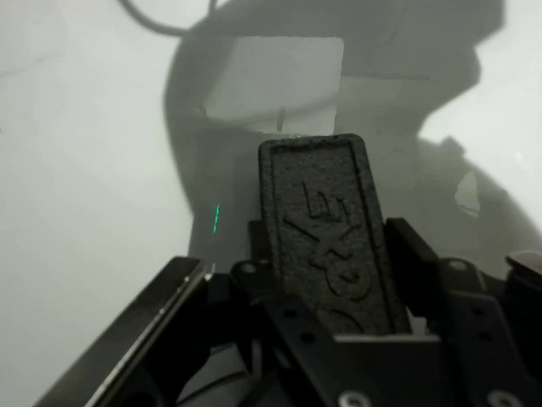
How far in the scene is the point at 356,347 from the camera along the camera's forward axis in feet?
0.305

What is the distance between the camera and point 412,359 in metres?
0.090

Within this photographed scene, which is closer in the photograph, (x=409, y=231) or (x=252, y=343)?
(x=252, y=343)

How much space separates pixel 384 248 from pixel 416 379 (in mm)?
84

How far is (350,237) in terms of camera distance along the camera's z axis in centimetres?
16.8

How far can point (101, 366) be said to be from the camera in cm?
8.3

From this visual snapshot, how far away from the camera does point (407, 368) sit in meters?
0.088

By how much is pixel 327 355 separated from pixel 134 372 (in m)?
0.039

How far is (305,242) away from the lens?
167 mm

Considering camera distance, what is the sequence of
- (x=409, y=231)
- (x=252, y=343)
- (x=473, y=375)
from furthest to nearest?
(x=409, y=231)
(x=252, y=343)
(x=473, y=375)

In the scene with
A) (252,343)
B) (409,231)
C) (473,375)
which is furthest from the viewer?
(409,231)

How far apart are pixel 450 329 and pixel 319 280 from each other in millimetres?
71

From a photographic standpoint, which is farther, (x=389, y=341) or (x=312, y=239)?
(x=312, y=239)

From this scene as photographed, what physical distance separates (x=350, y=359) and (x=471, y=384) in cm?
2.1

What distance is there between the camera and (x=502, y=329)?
3.59 inches

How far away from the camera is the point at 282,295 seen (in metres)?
0.103

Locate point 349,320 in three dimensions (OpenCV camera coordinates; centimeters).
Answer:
(2.8, 4.3, 15.2)

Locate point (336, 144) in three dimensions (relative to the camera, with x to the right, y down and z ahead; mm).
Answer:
(30, -27, 190)

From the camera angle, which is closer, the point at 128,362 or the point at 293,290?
the point at 128,362

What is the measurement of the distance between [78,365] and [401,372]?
66 millimetres

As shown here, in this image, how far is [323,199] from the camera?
176 mm

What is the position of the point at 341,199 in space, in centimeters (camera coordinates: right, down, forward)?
(3.0, -0.2, 17.6)
